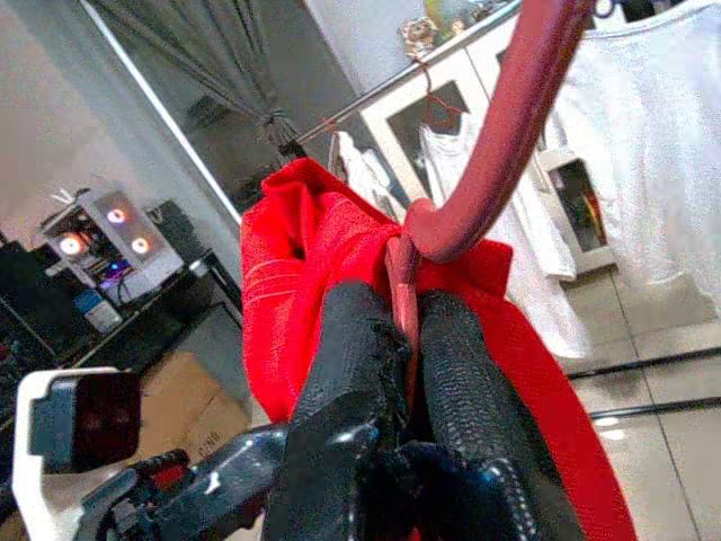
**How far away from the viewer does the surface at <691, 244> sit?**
Around 76.2 centimetres.

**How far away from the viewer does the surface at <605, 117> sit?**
Around 75.7 centimetres.

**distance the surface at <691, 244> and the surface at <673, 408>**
Around 36.9 centimetres.

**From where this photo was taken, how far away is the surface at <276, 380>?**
Around 13.4 centimetres.

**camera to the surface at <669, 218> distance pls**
Around 77.1 centimetres.

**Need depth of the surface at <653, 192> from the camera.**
Around 76.7 centimetres.

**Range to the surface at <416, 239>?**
Around 7.2 centimetres.

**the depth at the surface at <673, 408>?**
Around 91.5 centimetres.

